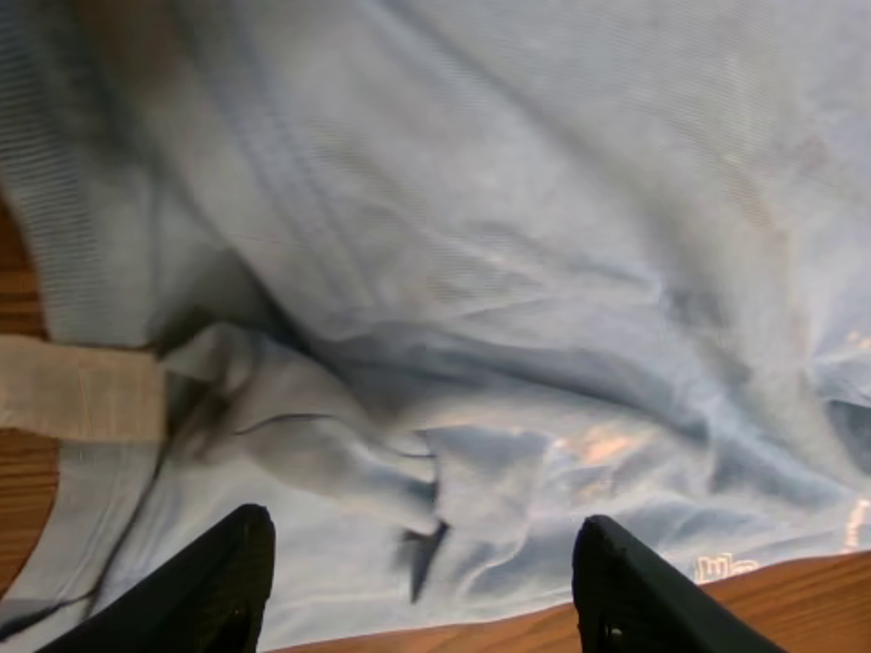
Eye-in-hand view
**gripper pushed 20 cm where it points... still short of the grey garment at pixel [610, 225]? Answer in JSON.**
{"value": false}

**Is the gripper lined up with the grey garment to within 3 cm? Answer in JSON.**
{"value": false}

